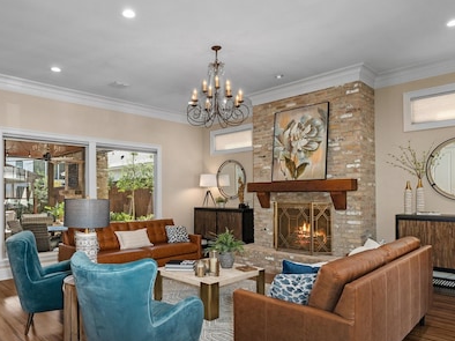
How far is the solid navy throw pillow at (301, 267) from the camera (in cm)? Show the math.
Endpoints: (282, 266), (319, 270)
True size ≈ 28.9 cm
Apparent size = √((319 - 282)² + (270 - 266)²) = 37 px
Focal length ≈ 340 px
Distance = focal length · true size / apparent size = 340 · 28.9 / 37 = 265.6 cm
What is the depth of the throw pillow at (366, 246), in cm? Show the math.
Endpoints: (347, 253), (381, 244)
True size ≈ 38.9 cm
Apparent size = √((381 - 347)² + (253 - 244)²) = 35 px
Distance = focal length · true size / apparent size = 340 · 38.9 / 35 = 377.9 cm
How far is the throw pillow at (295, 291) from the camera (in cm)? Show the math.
Endpoints: (268, 288), (312, 288)
True size ≈ 31.1 cm
Apparent size = 312 - 268 = 44 px
Distance = focal length · true size / apparent size = 340 · 31.1 / 44 = 240.3 cm
